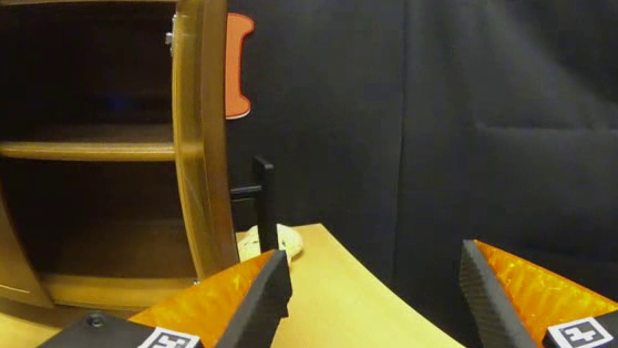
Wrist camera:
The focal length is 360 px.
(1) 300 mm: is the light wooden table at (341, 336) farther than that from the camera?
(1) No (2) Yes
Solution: 2
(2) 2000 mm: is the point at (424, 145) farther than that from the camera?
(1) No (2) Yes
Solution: 1
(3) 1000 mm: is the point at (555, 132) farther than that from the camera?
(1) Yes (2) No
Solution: 2
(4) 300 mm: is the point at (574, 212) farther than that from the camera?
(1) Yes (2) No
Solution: 1
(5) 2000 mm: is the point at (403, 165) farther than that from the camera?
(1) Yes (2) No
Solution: 2
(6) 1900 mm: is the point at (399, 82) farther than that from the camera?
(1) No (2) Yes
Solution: 1
